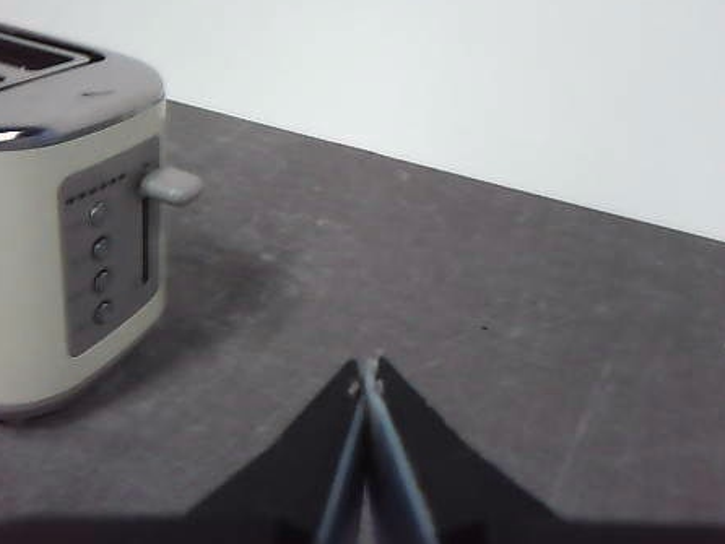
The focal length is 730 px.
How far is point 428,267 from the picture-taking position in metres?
0.634

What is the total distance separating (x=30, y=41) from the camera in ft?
1.427

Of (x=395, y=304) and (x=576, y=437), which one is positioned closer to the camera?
(x=576, y=437)

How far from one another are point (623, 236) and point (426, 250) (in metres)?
0.223

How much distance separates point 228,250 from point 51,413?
218 millimetres

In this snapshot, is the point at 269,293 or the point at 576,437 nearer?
the point at 576,437

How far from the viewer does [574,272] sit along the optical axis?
26.11 inches

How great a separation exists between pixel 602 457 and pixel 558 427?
0.104 ft

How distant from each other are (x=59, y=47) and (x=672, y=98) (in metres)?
0.564

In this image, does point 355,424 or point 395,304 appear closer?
point 355,424

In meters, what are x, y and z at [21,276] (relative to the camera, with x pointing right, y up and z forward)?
(-0.167, -0.002, 0.362)

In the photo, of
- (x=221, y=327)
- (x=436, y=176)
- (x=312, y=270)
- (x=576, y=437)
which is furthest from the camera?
(x=436, y=176)

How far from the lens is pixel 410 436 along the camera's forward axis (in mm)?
100

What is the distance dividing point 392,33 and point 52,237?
511 millimetres

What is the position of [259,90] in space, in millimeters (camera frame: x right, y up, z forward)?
(-121, 214, 852)

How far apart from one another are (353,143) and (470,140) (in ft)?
0.450

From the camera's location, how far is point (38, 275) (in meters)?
0.367

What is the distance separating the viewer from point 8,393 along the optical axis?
39.5 centimetres

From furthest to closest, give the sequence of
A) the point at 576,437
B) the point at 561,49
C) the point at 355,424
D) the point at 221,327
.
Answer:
the point at 561,49, the point at 221,327, the point at 576,437, the point at 355,424

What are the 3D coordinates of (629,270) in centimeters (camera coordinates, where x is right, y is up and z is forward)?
(24.8, 0.2, 68.1)

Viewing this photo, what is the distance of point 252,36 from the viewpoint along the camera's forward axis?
825 millimetres

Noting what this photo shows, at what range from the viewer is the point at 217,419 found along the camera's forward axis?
1.464ft

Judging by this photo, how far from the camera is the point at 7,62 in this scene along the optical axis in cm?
43.3
